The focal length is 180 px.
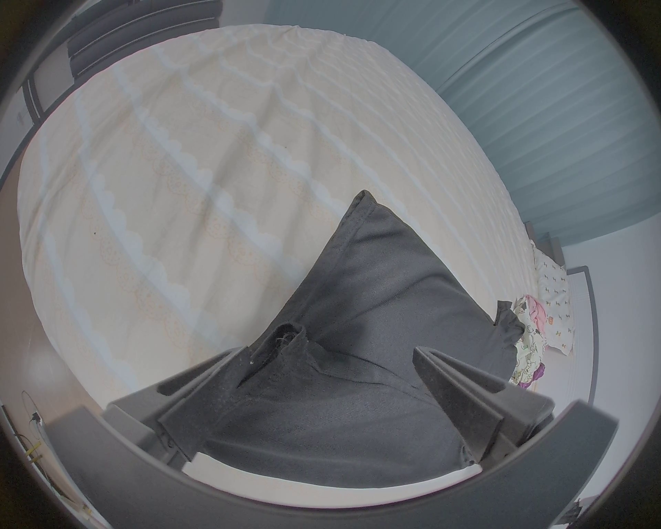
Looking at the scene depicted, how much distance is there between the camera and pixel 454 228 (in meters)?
0.274

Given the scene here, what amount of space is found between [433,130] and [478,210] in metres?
0.240

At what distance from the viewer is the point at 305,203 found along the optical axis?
0.160m

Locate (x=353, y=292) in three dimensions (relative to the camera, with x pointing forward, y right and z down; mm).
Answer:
(156, 21, 24)

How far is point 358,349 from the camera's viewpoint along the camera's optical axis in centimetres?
14.8

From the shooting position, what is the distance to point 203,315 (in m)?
0.109

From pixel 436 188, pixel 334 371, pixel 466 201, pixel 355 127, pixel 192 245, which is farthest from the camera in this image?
pixel 466 201

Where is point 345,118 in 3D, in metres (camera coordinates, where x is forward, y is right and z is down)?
(0.214, 0.022, -0.210)

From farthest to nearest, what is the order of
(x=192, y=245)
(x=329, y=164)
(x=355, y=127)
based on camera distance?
(x=355, y=127)
(x=329, y=164)
(x=192, y=245)

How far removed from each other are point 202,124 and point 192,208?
4.05 inches

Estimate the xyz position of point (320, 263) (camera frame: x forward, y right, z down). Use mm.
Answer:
(152, -8, -1)

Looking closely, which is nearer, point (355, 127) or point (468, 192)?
point (355, 127)

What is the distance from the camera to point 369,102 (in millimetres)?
260

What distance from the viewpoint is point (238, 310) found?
0.394ft

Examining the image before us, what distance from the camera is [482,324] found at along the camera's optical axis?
0.251 metres

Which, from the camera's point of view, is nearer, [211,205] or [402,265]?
[211,205]

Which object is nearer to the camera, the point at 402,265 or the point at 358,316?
the point at 358,316

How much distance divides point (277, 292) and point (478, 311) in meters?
0.323

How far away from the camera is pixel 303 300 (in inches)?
5.45

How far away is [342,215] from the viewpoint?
174 mm

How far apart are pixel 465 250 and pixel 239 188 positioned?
0.356m

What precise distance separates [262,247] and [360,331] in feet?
0.363

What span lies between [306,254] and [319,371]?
0.323ft
